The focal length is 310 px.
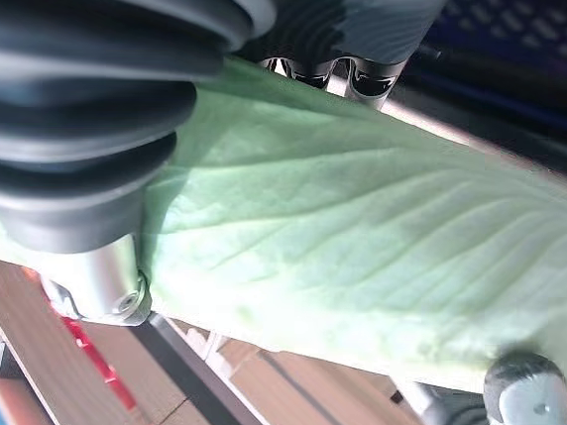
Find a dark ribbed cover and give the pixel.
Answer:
(86, 98)

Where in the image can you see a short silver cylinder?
(101, 282)

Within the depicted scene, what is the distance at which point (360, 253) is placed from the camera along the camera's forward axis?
86mm

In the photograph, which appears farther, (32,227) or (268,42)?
(268,42)

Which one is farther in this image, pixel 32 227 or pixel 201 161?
pixel 201 161

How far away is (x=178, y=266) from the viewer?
9.1 cm

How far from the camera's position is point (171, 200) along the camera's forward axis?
0.282 ft

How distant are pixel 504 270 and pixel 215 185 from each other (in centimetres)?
8.6

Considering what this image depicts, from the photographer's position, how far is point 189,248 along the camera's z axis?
88 millimetres

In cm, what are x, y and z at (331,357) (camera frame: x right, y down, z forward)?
(1.5, 4.5, 9.5)

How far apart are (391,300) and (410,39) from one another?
73 mm

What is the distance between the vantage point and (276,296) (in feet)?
0.295

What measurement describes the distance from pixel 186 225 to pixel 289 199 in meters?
0.030

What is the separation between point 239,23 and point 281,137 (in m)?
0.034

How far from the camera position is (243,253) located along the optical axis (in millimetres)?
88

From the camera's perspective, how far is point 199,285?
0.092 metres

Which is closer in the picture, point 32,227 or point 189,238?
point 32,227

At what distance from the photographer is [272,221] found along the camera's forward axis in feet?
0.281

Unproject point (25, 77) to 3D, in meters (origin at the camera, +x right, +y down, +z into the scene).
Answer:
(-0.032, -0.017, 0.039)
